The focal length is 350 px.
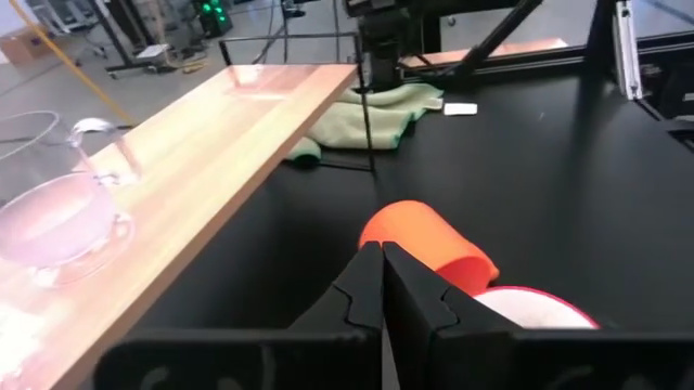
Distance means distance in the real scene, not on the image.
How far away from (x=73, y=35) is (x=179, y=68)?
1913 millimetres

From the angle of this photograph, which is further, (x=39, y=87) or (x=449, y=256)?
(x=39, y=87)

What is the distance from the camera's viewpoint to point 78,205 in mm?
203

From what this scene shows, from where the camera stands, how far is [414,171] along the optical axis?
0.473 metres

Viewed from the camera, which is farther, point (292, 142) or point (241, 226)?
point (241, 226)

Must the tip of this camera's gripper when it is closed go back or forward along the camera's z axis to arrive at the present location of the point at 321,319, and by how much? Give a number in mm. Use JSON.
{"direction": "back", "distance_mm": 49}

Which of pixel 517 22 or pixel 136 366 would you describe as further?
pixel 517 22

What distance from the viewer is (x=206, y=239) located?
0.238m

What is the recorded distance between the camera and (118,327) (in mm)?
190

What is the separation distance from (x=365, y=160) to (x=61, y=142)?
369 millimetres

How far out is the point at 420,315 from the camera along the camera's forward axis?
66 mm

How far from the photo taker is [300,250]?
40.1cm

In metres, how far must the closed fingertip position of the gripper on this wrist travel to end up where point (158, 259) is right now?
0.170

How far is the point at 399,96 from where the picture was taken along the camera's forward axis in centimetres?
60.6

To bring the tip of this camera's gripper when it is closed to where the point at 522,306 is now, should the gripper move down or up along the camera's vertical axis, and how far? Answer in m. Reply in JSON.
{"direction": "down", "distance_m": 0.040}

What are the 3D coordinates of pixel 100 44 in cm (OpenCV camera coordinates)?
(-315.9, -195.1, 439.5)

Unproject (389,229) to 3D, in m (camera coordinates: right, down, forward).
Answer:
(0.033, 0.025, 0.292)

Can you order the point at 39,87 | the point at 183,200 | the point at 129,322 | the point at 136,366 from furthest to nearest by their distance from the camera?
the point at 39,87 > the point at 183,200 > the point at 129,322 > the point at 136,366

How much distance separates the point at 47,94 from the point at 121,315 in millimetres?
5253

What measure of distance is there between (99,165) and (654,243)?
1.731 ft

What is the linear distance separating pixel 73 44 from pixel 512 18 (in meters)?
5.906

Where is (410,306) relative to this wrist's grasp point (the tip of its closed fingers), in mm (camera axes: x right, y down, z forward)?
(2, 3, -38)

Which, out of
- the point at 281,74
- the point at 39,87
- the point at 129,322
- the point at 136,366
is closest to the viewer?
the point at 136,366

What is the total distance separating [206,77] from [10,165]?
3872 mm

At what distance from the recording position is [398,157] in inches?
19.82

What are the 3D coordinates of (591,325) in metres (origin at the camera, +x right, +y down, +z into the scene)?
(0.123, 0.065, 0.177)

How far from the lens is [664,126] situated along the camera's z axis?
1.476 feet
